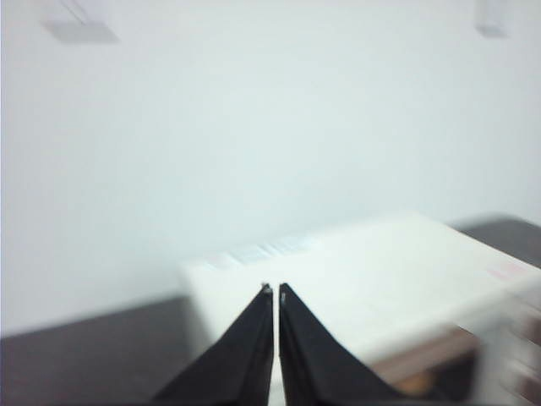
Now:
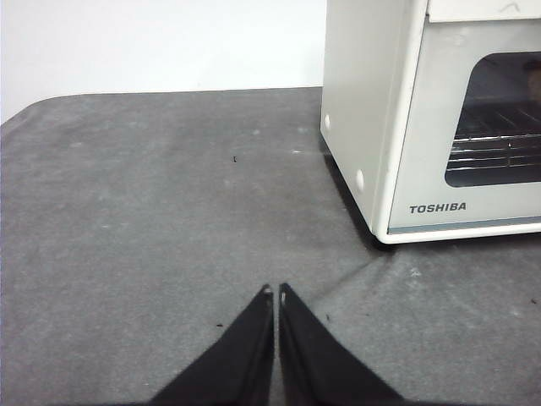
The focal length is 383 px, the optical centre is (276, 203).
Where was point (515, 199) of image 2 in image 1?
out of view
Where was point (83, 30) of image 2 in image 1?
out of view
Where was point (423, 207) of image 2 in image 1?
out of view
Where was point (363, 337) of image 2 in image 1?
out of view
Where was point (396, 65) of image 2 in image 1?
out of view
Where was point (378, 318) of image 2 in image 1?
out of view
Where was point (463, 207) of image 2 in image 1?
out of view
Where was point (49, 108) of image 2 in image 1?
out of view
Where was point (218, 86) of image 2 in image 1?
[92, 310]
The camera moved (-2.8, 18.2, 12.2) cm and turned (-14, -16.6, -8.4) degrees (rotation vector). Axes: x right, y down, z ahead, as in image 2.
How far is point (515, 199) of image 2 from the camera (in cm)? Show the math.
Match in image 1: out of view, so can't triangulate
Estimated depth ≈ 27.9 cm
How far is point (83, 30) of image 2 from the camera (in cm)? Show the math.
Match in image 1: out of view, so can't triangulate
Estimated depth ≈ 61.9 cm
